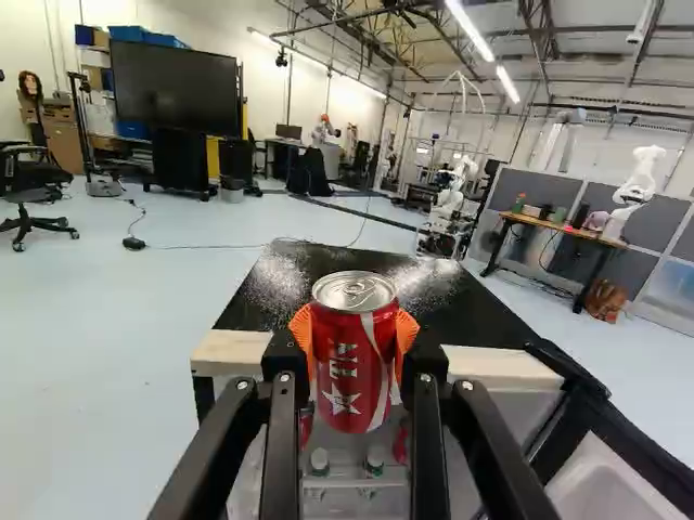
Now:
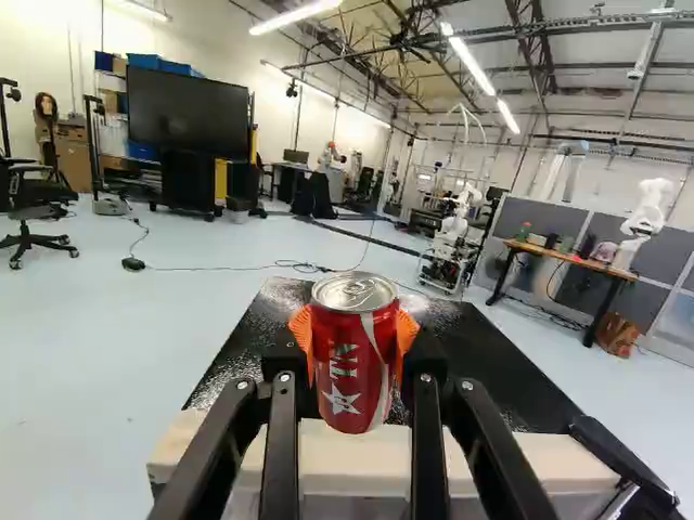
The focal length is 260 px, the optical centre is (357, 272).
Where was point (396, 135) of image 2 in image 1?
[392, 106]
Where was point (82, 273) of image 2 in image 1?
[84, 253]
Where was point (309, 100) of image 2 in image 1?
[300, 69]
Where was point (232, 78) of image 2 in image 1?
[219, 48]
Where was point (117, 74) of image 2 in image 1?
[100, 48]
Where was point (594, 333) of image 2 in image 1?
[584, 300]
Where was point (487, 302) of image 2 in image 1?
[481, 274]
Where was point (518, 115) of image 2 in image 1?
[518, 82]
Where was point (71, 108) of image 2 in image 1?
[54, 87]
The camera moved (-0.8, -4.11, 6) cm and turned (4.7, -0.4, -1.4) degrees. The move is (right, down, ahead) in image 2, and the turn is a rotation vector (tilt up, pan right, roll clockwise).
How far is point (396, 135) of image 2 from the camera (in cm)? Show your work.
In image 1: (392, 106)
Lens distortion: small
Without the rotation = (392, 106) rotated by (-4.7, 0.4, 1.4) degrees = (396, 135)
Disparity in x = 396 - 396 = 0 px, too small to triangulate
Depth ≈ 749.6 cm
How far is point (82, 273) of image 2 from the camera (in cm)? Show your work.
In image 1: (84, 253)
Lens distortion: too large to triangulate
Depth ≈ 186.0 cm
